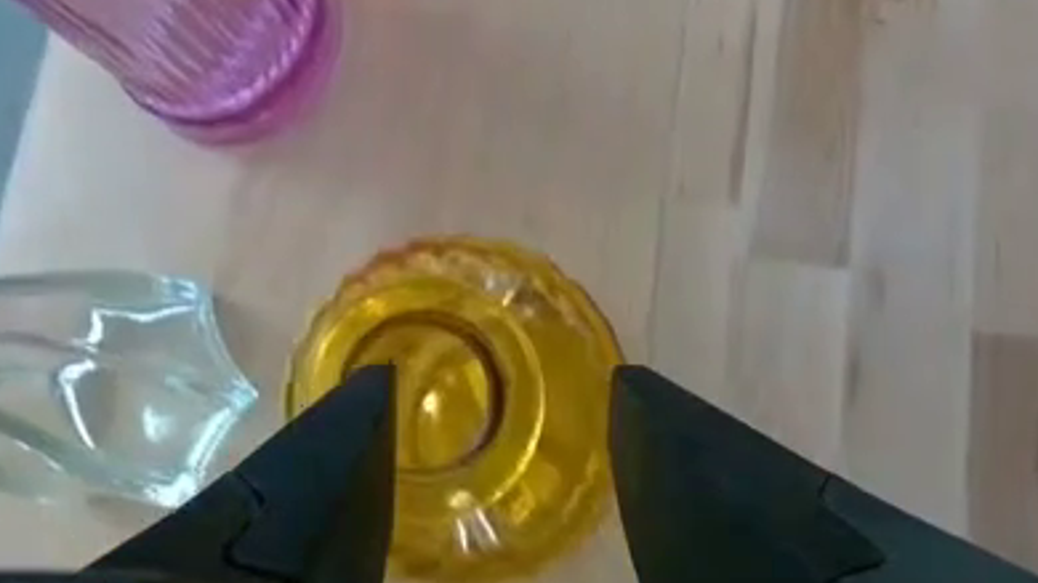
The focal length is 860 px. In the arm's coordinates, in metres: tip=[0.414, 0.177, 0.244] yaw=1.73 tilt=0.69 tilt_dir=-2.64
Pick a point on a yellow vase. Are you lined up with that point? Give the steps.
Yellow vase: pixel (464, 312)
Going straight down, the gripper lands at: (537, 418)
Offset right in the picture ≈ -0.010 m
Offset up in the picture ≈ 0.015 m
Picture right, in the arm's axes = (cos(yaw), sin(yaw)) = (cos(1.73), sin(1.73)) = (-0.159, 0.987)
Picture up, in the arm's axes = (-sin(yaw), cos(yaw)) = (-0.987, -0.159)
Move = offset right × picture right + offset up × picture up = -0.010 × (-0.159, 0.987) + 0.015 × (-0.987, -0.159) = (-0.013, -0.012) m
Target = tip + move = (0.414, 0.177) + (-0.013, -0.012) = (0.401, 0.165) m
Length of the move = √((-0.013)² + (-0.012)²) = 0.018 m
Lined up (within 0.02 m)? 0.018 < 0.02, so yes
